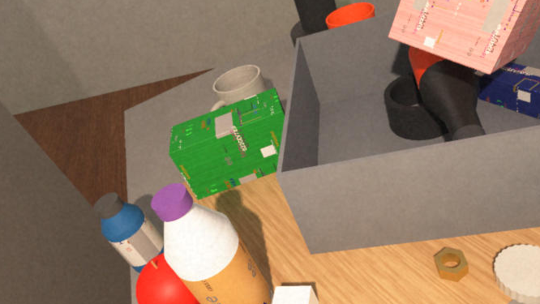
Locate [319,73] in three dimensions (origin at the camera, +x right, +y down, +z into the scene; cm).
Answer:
(7.6, -12.1, 63.9)

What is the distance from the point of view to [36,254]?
719mm

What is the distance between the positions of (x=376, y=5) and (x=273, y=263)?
0.677 meters

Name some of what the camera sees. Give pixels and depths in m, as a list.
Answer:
- nut (452,257): 0.385 m
- cap (529,274): 0.343 m
- bottle (213,263): 0.334 m

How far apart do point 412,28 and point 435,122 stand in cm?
16.8

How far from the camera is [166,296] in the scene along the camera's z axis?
0.401 m

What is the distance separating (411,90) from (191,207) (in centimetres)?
38.0

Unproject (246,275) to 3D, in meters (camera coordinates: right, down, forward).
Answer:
(-0.021, 0.109, 0.365)

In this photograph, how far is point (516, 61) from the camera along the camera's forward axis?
0.588 metres

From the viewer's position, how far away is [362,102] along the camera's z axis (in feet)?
2.094

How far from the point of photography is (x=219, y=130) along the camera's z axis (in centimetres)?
54.3

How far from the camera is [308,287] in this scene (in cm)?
38.4

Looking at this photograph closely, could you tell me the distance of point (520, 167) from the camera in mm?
345

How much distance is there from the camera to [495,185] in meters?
0.360

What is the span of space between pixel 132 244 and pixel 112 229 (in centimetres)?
3.0
